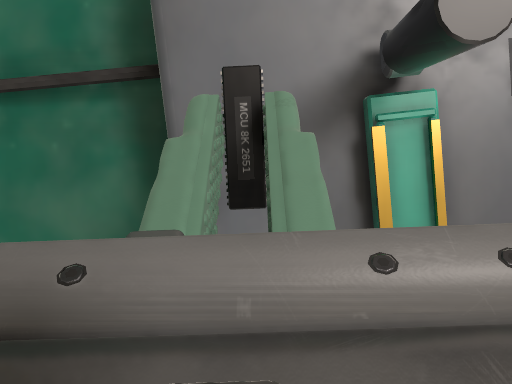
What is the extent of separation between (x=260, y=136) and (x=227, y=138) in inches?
0.47

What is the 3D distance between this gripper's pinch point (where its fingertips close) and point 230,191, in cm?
2.7

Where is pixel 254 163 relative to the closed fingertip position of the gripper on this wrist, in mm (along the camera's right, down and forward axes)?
(4, 16, 3)

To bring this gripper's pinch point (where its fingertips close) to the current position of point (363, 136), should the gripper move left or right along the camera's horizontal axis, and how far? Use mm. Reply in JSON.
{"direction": "right", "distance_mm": 60}

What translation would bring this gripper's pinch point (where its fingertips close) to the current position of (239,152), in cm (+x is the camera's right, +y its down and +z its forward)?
(-0.2, 1.2, 0.2)

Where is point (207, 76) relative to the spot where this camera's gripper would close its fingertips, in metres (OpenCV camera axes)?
(-0.020, -0.032, 0.068)

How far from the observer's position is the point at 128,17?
1.035 ft

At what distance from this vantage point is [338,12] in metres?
0.226

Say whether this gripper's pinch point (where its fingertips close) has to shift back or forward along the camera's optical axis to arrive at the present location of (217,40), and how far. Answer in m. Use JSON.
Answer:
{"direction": "forward", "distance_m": 0.066}

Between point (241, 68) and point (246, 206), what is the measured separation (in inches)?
1.96

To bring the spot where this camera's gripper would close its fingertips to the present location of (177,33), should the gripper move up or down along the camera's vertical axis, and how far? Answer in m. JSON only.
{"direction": "up", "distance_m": 0.054}

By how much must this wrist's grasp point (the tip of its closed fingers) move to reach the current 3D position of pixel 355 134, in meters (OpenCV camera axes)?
(0.056, -0.003, 0.070)

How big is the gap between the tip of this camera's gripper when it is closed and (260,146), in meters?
0.012

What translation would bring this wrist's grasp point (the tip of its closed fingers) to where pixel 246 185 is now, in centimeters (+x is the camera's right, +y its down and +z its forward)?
(0.1, 2.4, 0.3)

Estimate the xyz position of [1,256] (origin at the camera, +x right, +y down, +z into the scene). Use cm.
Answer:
(-4.4, 1.1, 7.7)

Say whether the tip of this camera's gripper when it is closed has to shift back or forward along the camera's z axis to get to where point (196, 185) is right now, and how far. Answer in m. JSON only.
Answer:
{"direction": "back", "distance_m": 0.048}

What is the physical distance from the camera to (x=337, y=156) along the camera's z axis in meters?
0.233

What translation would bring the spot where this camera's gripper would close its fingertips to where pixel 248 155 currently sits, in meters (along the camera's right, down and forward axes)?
(0.002, 0.013, 0.002)

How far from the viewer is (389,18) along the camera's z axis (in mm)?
226

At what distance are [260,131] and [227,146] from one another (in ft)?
0.043
